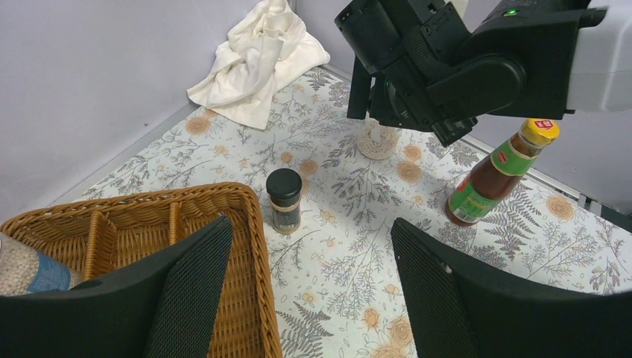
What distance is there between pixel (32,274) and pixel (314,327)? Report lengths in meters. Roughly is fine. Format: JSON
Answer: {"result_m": 0.29}
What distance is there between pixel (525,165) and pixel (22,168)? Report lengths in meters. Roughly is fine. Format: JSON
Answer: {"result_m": 0.61}
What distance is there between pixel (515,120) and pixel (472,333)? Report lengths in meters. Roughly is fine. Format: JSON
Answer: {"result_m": 0.59}
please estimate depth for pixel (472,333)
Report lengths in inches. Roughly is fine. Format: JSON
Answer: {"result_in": 3}
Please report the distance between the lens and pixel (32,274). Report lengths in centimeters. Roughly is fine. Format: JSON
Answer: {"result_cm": 29}
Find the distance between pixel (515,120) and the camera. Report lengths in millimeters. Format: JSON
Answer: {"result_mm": 557}
